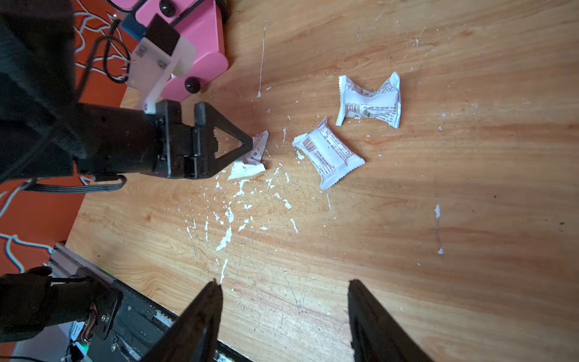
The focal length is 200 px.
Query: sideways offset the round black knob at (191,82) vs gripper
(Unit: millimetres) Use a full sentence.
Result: With respect to the gripper tips, the lateral displacement of the round black knob at (191,82) is 190 mm to the left.
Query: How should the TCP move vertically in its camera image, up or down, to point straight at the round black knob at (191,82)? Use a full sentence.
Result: For the jaws to point directly at the round black knob at (191,82), the camera frame direction is up.
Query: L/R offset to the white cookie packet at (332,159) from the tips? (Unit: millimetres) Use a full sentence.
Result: With respect to the gripper tips, the lateral displacement of the white cookie packet at (332,159) is 55 mm to the right.
